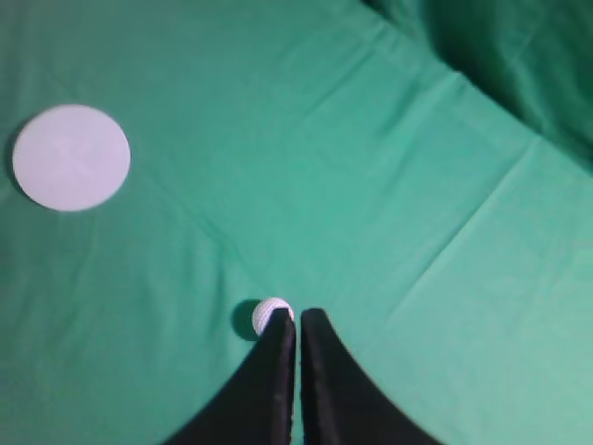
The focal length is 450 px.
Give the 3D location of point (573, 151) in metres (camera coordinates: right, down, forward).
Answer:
(0.349, -0.069, 0.583)

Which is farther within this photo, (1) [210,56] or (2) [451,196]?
(1) [210,56]

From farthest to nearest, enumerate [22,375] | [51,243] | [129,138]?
[129,138] → [51,243] → [22,375]

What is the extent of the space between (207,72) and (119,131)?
14.2 centimetres

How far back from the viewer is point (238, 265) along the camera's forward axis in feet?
1.668

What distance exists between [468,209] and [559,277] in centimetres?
12.3

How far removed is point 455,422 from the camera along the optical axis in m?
0.455

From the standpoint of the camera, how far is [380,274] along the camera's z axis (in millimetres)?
513

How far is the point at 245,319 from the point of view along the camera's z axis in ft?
1.587

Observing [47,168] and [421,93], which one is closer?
[47,168]

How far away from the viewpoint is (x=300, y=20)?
661 millimetres

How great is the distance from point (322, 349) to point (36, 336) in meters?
0.469

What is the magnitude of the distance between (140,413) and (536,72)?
57.9 centimetres

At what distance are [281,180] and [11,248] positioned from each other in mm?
305

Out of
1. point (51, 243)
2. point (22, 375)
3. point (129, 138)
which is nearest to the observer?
point (22, 375)

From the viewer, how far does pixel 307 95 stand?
60.9 centimetres

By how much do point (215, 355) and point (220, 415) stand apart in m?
0.422

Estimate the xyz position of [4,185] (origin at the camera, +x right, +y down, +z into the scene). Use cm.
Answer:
(-33.7, -2.3, 52.5)

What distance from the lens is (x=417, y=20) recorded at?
0.631 meters

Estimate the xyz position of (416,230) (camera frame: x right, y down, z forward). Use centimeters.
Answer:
(13.9, 2.9, 53.6)

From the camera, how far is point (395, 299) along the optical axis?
1.647 ft

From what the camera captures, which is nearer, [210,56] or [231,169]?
[231,169]

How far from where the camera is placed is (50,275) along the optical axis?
0.489 m
